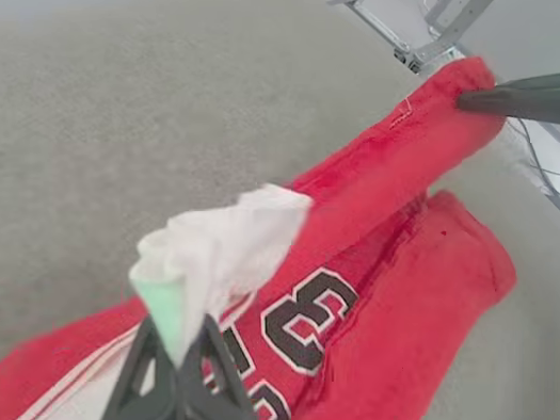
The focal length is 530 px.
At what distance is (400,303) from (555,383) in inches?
6.08

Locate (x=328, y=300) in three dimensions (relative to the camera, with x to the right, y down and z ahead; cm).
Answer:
(2.8, 5.5, 32.6)

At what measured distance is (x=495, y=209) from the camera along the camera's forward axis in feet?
1.69

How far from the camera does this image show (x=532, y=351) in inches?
16.65

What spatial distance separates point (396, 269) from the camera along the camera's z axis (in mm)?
371

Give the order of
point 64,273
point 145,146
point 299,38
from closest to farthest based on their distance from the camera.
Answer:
1. point 64,273
2. point 145,146
3. point 299,38

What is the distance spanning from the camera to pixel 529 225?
53.2cm

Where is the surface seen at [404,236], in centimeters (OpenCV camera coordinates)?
(8.9, 1.9, 40.1)

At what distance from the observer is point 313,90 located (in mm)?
508

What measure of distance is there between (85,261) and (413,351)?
20.6 cm

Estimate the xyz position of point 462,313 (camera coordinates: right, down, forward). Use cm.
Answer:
(12.4, 7.2, 38.4)

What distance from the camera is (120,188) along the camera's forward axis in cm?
31.2

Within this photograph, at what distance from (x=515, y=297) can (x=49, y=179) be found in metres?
0.37

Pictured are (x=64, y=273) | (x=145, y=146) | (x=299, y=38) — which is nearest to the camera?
(x=64, y=273)

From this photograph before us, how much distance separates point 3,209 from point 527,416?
364mm

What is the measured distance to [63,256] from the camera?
0.862ft

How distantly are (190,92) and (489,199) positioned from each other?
0.963 feet

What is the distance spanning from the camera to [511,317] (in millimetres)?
433

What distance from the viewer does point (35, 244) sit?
10.21 inches

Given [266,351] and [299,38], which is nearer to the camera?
[266,351]

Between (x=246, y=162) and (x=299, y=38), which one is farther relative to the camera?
(x=299, y=38)

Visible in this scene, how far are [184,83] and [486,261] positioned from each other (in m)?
0.28

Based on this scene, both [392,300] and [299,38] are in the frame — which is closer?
[392,300]
